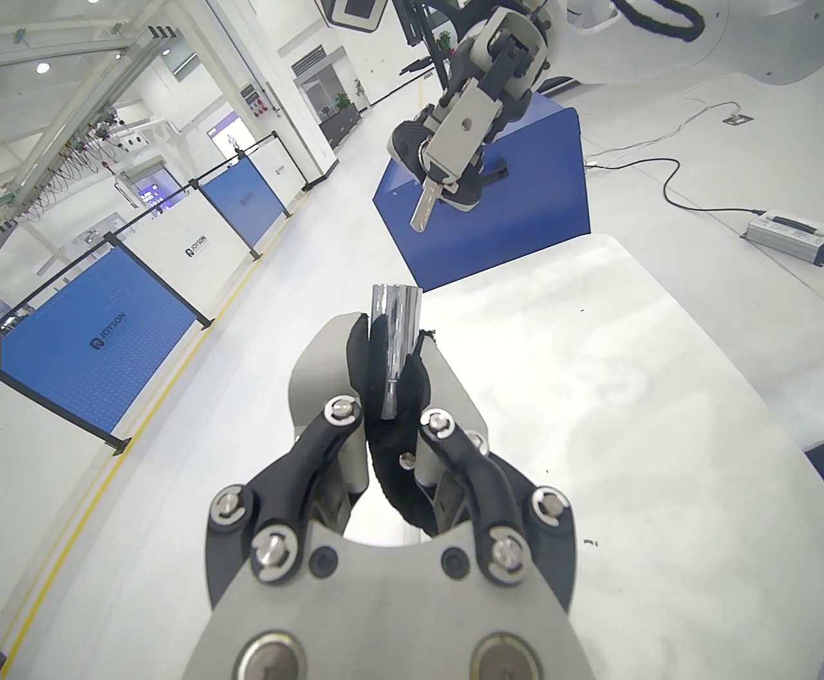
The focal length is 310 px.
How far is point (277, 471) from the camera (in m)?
0.07
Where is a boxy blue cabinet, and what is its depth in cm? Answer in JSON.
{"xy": [489, 219], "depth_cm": 64.8}
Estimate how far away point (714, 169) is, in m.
1.38
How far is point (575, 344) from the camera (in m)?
0.44
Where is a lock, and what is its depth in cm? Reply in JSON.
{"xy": [396, 335], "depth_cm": 11.8}
